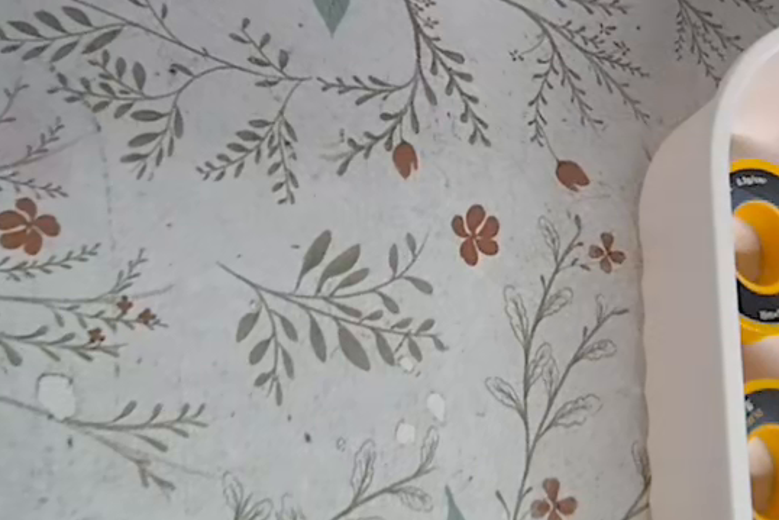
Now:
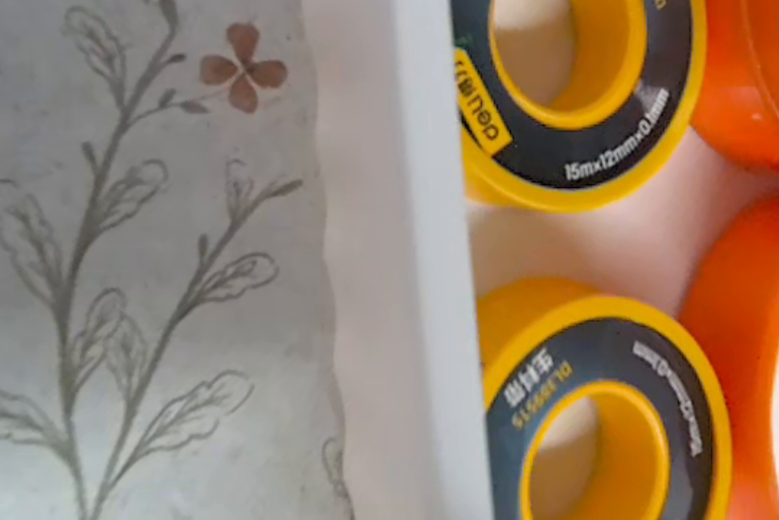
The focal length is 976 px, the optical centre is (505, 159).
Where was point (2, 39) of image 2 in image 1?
[514, 226]
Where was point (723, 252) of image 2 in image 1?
out of view
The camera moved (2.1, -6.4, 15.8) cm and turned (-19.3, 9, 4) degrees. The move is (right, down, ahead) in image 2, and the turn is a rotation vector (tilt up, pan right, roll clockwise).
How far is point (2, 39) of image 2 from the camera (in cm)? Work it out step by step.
Same point in image 1: (514, 226)
Lens distortion: small
Corrected for the turn = (514, 226) rotated by (19.3, -9, -4) degrees = (349, -106)
Shift in x = 349 - 2 = 347 px
Pixels from centre = 349 - 505 = -156 px
Depth = (focal length × move right - pixels from centre × move ahead) / shift = (976 × 2.1 - (-156) × 15.8) / 347 = (2049.6 - (-2464.8)) / 347 = 4514.4 / 347 = 13.0 cm
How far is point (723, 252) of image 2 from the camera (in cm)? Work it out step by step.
Same point in image 1: out of view, so can't triangulate
Depth ≈ 17.3 cm
